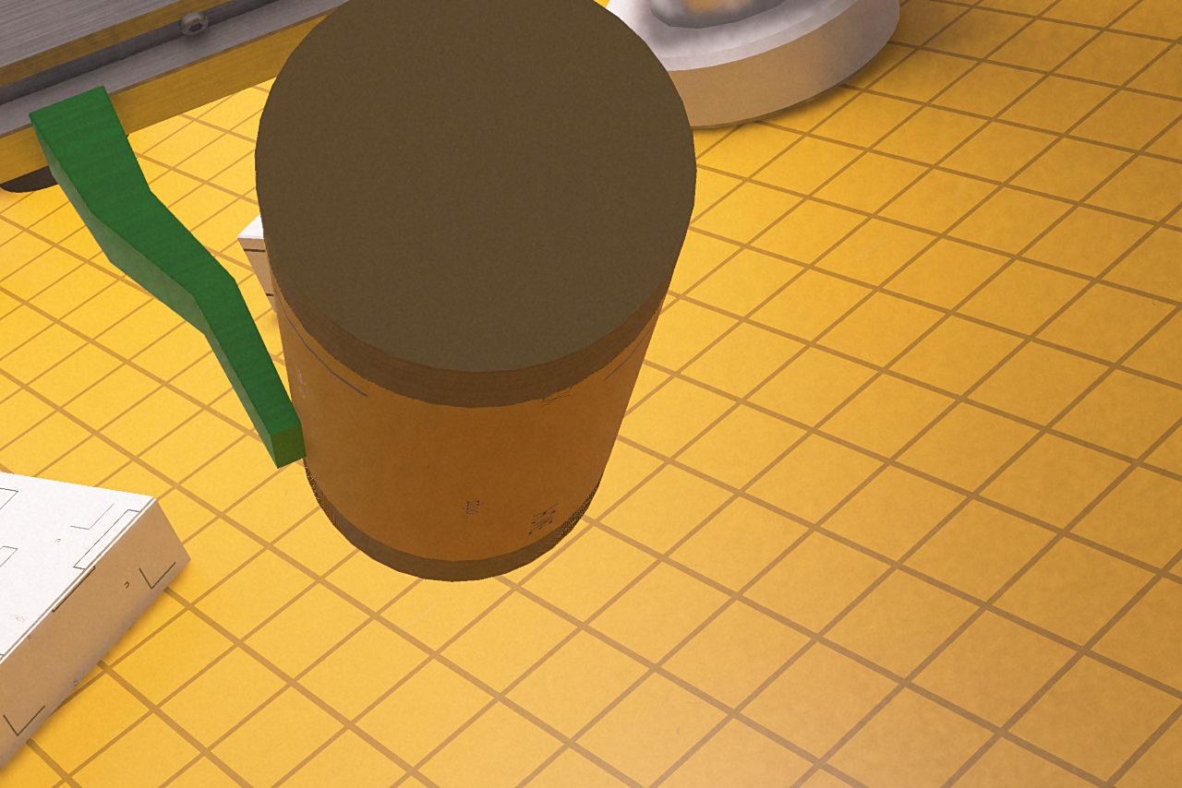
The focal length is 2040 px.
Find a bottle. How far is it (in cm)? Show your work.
Pixel: (468, 265)
Edges: (272, 291), (667, 291)
Apparent span = 667 − 272 = 395 px
Real span ≈ 5.3 cm
Distance = focal length × real span / apparent span = 2040 × 5.3 / 395 = 27.4 cm
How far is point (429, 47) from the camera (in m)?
0.27
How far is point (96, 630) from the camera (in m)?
0.69
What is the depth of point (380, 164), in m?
0.26
